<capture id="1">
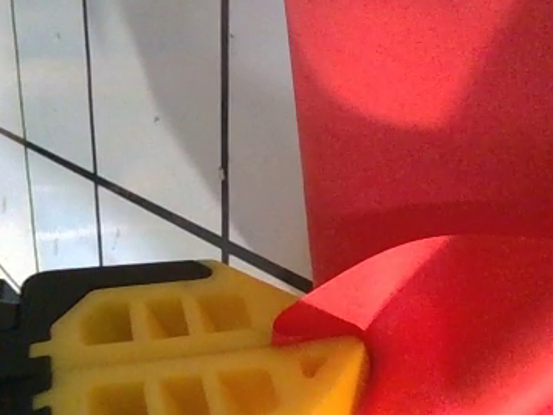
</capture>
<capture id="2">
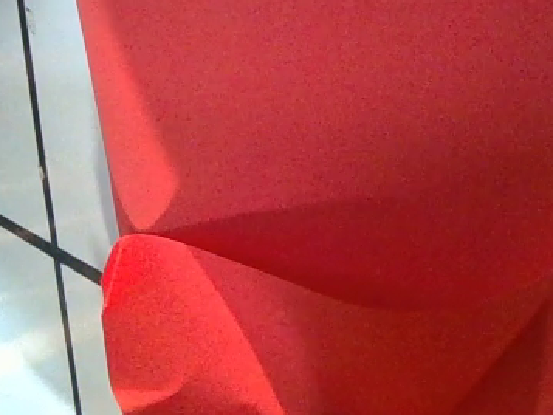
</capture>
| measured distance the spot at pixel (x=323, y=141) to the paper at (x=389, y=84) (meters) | 0.013 |
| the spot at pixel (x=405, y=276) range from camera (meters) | 0.074 |
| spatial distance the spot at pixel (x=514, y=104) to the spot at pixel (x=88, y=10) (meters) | 0.084 |
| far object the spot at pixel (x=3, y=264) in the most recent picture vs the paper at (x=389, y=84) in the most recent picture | spot at pixel (x=3, y=264) in the most recent picture |
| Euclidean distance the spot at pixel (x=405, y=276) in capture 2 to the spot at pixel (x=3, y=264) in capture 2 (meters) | 0.153 |
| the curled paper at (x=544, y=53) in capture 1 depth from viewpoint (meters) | 0.093 |
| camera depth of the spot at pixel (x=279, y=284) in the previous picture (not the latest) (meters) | 0.159 |
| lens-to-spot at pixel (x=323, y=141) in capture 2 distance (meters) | 0.080 |
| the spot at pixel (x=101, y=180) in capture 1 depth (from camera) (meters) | 0.250 |
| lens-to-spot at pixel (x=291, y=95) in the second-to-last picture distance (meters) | 0.144 |
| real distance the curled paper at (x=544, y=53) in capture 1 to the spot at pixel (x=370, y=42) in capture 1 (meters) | 0.037 |
